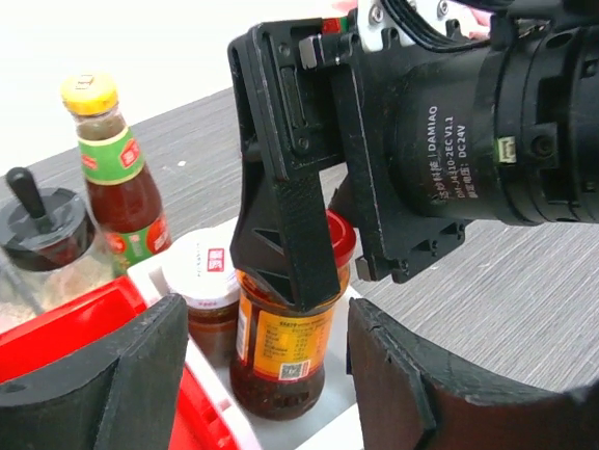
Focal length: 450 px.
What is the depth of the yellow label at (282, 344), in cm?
26.0
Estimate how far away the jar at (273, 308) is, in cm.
24.9
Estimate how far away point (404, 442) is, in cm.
8.6
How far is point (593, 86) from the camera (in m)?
0.106
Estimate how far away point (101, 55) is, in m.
0.517
